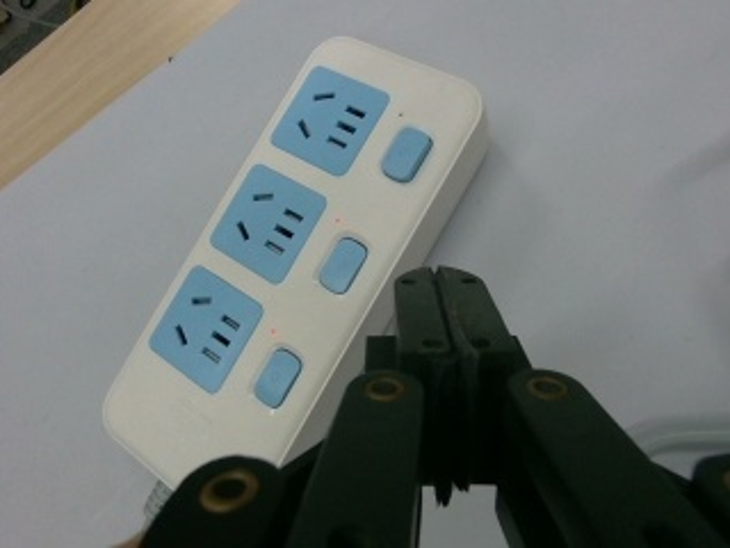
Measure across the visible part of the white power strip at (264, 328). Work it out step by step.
True size ≈ 16.2 cm
Edges: (174, 485), (417, 64)
Apparent size = √((417 - 174)² + (485 - 64)²) = 486 px
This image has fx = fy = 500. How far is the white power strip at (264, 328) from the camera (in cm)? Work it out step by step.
Distance from the camera = focal length · true size / apparent size = 500 · 16.2 / 486 = 16.7 cm
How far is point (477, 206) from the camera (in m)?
0.185
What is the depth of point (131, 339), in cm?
21.0
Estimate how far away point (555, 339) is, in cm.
16.9
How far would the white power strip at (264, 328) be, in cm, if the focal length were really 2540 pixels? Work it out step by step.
Distance from the camera = focal length · true size / apparent size = 2540 · 16.2 / 486 = 84.7 cm
